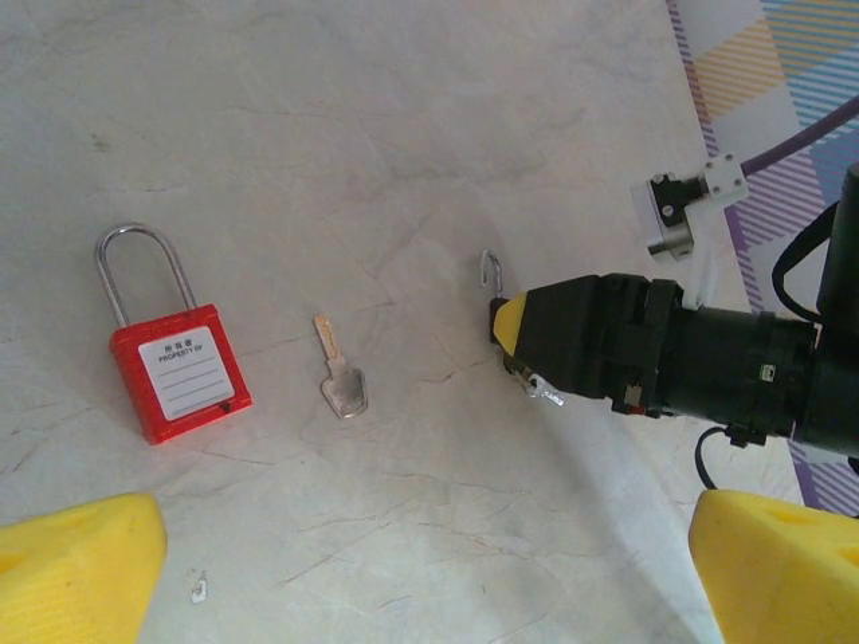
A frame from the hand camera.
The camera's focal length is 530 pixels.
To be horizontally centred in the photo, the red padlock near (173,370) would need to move right.
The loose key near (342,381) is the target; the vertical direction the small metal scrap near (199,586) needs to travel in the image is up.
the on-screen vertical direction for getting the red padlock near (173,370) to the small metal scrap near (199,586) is down
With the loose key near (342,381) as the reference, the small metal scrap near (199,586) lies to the left in the picture.
